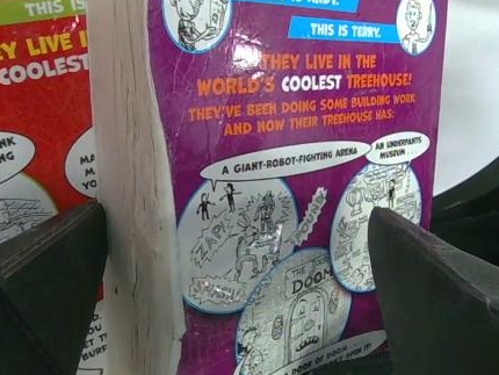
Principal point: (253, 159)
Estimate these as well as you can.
where's the purple paperback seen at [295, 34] relative to the fingertips? xyz in mm, axes x right, y down, z forward Answer: [16, -50, -12]
